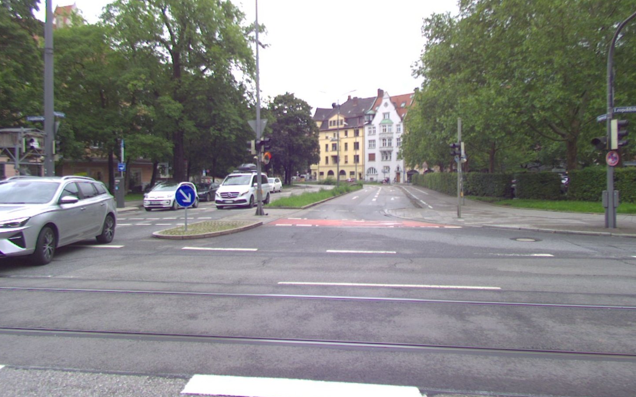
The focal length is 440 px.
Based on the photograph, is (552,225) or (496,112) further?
(496,112)

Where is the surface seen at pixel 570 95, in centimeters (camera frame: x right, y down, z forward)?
(1272, -506, 2161)

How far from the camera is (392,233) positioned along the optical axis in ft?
38.9

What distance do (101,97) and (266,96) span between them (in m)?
14.3

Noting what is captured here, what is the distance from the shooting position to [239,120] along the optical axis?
3765 cm

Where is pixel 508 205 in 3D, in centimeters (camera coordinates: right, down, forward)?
(908, 34, 2074)

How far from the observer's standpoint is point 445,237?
436 inches

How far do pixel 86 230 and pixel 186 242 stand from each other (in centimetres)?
206

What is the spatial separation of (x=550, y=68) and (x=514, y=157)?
5637 centimetres

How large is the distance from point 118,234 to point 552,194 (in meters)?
22.8

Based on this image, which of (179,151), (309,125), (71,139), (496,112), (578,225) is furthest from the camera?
(309,125)

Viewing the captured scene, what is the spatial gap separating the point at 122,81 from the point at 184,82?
8.70 m

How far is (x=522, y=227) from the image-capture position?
13183 millimetres

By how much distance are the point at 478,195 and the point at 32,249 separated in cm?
2555

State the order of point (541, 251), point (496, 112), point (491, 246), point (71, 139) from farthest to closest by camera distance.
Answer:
1. point (71, 139)
2. point (496, 112)
3. point (491, 246)
4. point (541, 251)

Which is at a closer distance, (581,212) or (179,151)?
(581,212)

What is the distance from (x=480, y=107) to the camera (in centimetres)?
2114

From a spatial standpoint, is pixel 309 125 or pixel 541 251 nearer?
pixel 541 251

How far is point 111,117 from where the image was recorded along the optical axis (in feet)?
113

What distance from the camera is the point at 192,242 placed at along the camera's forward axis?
9.97 meters

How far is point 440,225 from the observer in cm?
1387

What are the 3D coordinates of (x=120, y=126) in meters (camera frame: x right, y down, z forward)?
(-15.55, -5.50, 34.45)

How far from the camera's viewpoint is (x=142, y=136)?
110 feet
